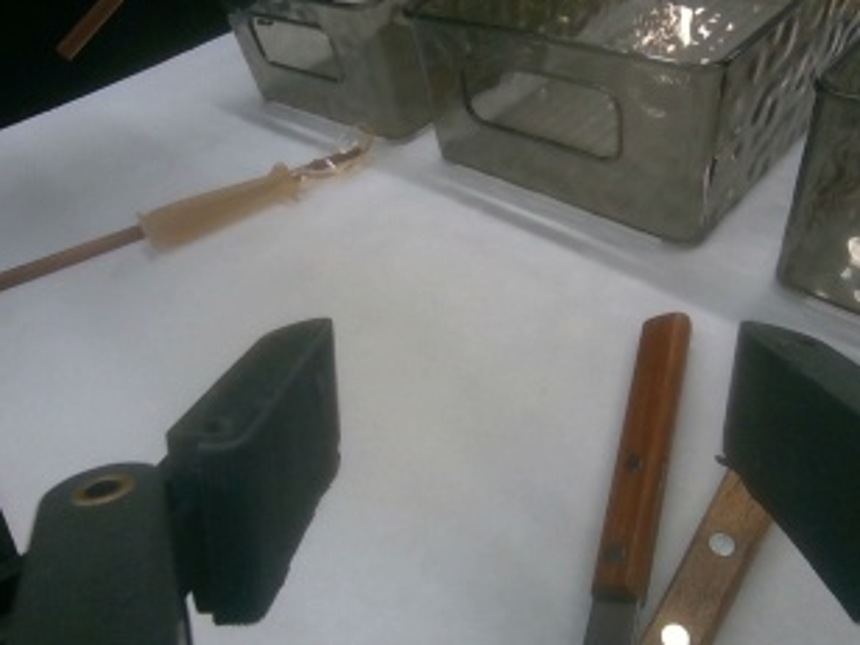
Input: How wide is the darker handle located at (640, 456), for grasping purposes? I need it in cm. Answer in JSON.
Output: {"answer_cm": 1.3}
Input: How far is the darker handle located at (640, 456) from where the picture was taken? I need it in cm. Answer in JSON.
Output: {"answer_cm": 17.2}
